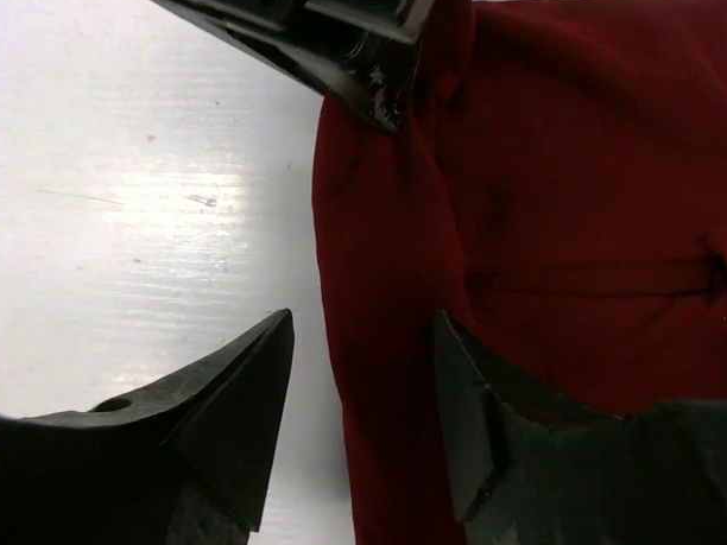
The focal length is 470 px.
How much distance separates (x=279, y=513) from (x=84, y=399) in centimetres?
8.9

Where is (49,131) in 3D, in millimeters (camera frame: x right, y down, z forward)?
(-121, -55, 181)

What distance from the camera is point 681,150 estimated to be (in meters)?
0.179

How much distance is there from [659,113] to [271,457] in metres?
0.186

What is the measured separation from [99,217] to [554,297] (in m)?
0.182

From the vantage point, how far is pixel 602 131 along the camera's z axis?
0.181m

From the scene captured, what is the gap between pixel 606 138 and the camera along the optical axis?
0.595ft

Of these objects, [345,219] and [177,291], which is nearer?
[345,219]

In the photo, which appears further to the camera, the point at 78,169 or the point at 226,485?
the point at 78,169

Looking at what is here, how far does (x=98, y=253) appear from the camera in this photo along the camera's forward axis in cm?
18.3

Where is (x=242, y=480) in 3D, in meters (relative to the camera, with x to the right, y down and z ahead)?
(-0.026, 0.044, 0.100)

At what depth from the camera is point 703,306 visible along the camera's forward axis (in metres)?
0.184

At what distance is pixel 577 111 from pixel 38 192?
213mm

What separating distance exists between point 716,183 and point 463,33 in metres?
0.117

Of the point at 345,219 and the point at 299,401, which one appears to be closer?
the point at 345,219

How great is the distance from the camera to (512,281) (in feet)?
0.601

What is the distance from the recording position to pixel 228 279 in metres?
0.186

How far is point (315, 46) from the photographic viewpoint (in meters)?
0.082

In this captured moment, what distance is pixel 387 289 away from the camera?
0.523 ft

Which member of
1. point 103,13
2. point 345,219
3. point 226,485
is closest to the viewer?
point 226,485

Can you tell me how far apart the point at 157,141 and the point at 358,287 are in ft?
0.327

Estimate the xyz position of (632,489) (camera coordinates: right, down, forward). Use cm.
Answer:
(2.3, 1.8, 3.9)

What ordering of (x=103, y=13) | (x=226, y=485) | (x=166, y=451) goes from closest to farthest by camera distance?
(x=166, y=451), (x=226, y=485), (x=103, y=13)
